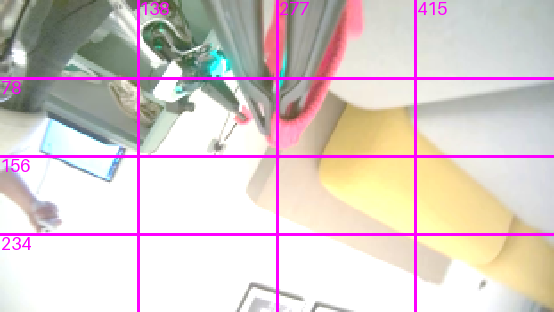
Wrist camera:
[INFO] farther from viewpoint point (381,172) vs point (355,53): Point (381,172)
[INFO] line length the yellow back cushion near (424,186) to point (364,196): 242 millimetres
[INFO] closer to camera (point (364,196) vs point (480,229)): Point (364,196)
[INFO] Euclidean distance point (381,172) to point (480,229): 649 millimetres
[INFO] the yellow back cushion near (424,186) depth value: 812 millimetres
